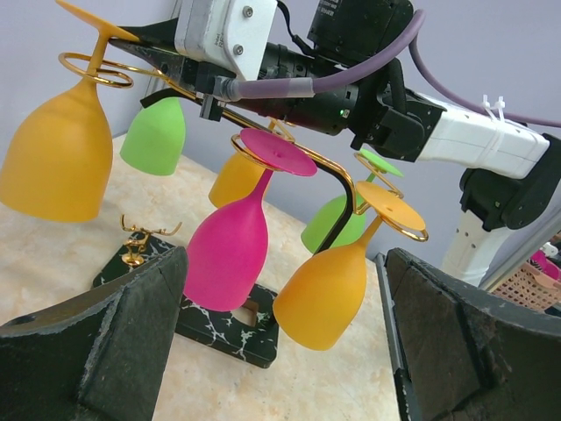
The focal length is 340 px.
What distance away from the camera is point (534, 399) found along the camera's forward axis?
2.47 inches

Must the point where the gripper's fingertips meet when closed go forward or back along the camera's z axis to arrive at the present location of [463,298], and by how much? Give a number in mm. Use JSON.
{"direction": "back", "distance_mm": 61}

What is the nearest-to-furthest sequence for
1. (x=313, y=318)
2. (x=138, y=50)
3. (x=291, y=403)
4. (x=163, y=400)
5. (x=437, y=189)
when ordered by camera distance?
(x=138, y=50), (x=313, y=318), (x=163, y=400), (x=291, y=403), (x=437, y=189)

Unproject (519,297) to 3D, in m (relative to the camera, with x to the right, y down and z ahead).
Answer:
(0.724, 0.268, 1.046)

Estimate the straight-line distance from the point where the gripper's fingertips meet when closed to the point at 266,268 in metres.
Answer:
0.528

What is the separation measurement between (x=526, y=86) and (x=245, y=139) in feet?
2.423

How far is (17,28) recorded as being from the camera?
0.447 m

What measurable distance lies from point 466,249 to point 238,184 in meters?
0.352

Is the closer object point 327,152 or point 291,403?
point 291,403

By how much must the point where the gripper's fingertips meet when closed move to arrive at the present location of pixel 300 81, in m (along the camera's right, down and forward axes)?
(0.007, -0.085, 0.024)

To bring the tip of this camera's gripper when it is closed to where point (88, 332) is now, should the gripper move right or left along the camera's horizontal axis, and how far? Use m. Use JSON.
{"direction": "left", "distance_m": 0.045}

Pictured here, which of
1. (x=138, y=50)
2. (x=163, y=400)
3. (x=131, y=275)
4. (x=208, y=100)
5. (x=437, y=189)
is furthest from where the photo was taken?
(x=437, y=189)

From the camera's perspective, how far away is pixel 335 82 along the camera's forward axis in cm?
18.3

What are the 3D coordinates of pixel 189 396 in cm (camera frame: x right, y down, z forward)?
(-11.1, 21.6, 39.5)

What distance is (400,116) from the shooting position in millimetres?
292

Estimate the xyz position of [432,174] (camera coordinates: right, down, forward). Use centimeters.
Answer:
(36.9, -9.0, 85.3)

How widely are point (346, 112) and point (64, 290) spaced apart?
0.398 m

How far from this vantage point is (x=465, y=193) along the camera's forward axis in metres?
0.489

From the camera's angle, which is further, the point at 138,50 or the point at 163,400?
the point at 163,400

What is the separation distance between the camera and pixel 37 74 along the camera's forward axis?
514mm

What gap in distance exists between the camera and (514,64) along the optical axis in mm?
713

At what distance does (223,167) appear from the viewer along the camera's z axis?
515 mm

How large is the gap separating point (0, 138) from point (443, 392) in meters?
0.650

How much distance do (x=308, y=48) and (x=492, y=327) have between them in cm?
25.9

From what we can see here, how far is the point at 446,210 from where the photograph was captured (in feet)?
2.906

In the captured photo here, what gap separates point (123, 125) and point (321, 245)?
2.073ft

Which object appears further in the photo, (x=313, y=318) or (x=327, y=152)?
(x=327, y=152)
